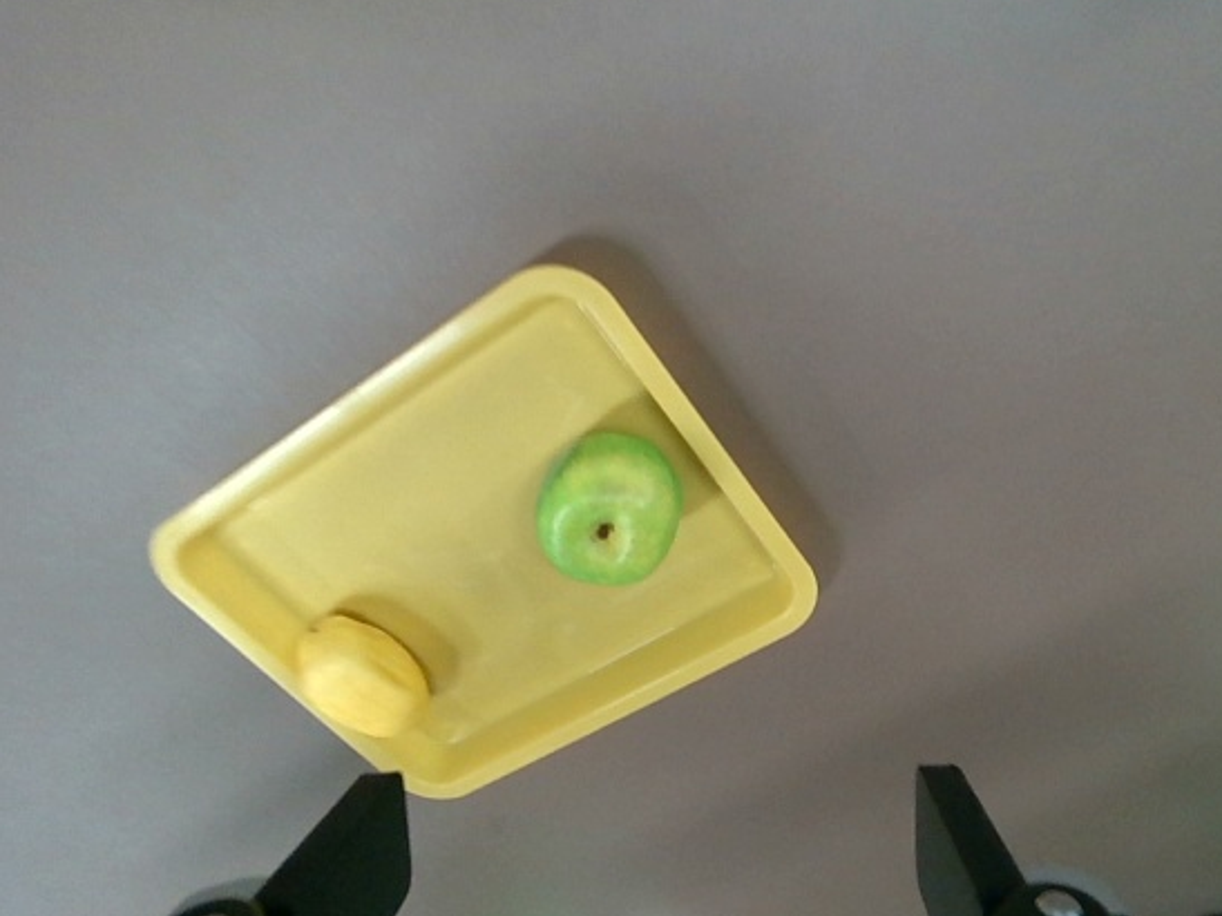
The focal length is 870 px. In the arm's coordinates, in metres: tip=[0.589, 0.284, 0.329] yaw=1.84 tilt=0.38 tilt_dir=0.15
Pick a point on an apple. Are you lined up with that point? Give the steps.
Apple: pixel (608, 510)
Going straight down, the gripper lands at: (720, 287)
Error right in the picture ≈ -0.054 m
Error up in the picture ≈ -0.096 m
Picture right, in the arm's axes = (cos(yaw), sin(yaw)) = (cos(1.84), sin(1.84)) = (-0.266, 0.964)
Picture up, in the arm's axes = (-sin(yaw), cos(yaw)) = (-0.964, -0.266)
Move = error right × picture right + error up × picture up = -0.054 × (-0.266, 0.964) + (-0.096) × (-0.964, -0.266) = (0.107, -0.027) m
Target = tip + move = (0.589, 0.284) + (0.107, -0.027) = (0.696, 0.257) m
Distance to move = √(0.107² + (-0.027)²) = 0.110 m
Lined up (within 0.02 m)? 0.110 ≥ 0.02, so no
